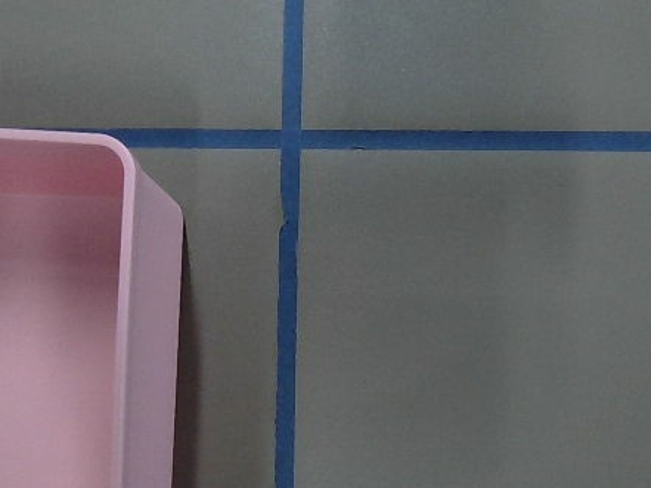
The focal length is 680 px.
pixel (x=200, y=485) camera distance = 13.8 in
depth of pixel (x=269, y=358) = 13.9 in
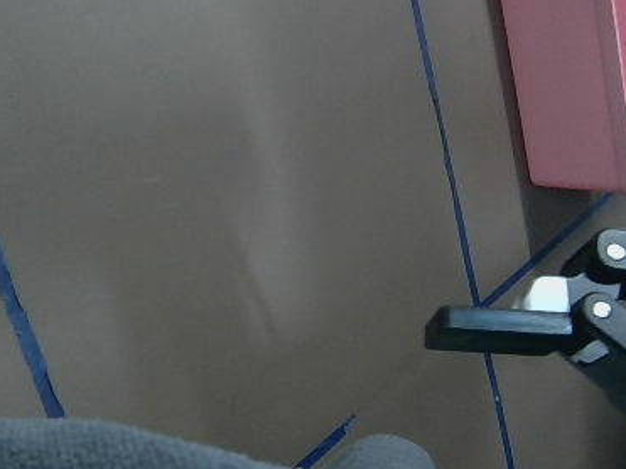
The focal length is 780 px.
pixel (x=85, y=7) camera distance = 16.4 in
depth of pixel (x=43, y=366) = 16.0 in
